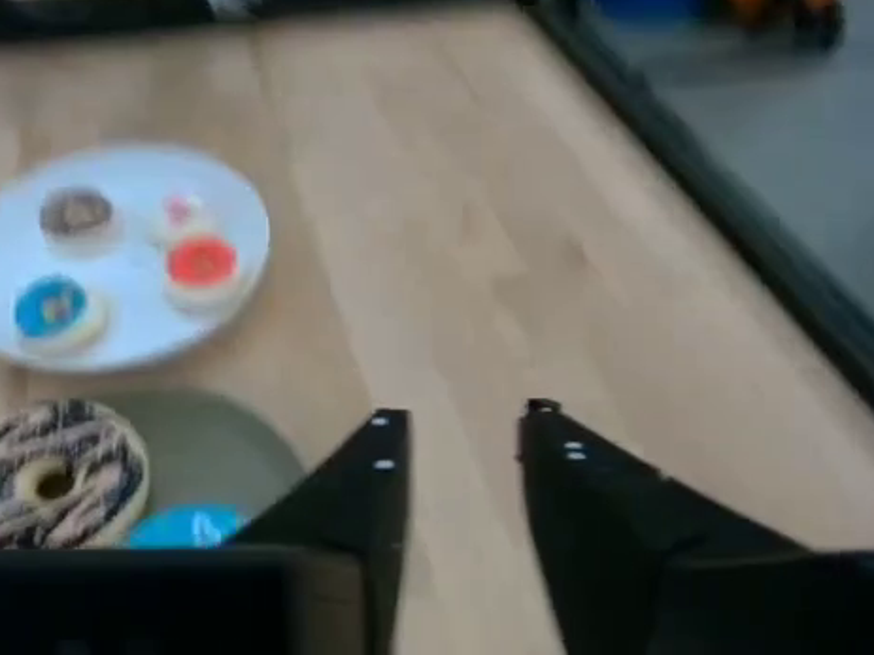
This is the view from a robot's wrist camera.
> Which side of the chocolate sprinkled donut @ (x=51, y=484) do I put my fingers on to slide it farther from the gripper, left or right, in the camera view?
right
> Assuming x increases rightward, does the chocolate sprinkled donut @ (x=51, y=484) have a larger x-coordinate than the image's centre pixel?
no
